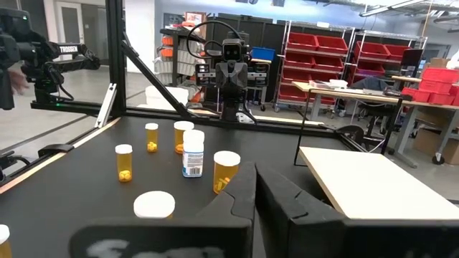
Is the gripper located right or left of the white cap at column 155, row 203 in the camera view?
Answer:
right
So to get the white bottle at column 193, row 135 to the white cap at column 155, row 203, are we moving it closer to the camera or farther from the camera?
Answer:
closer
Lateral alignment with the white bottle at column 193, row 135: which direction should the gripper move?
Answer:
left
Quick one: in the image, is the white bottle at column 193, row 135 down or up from the white cap at column 155, row 203?
Answer:
up
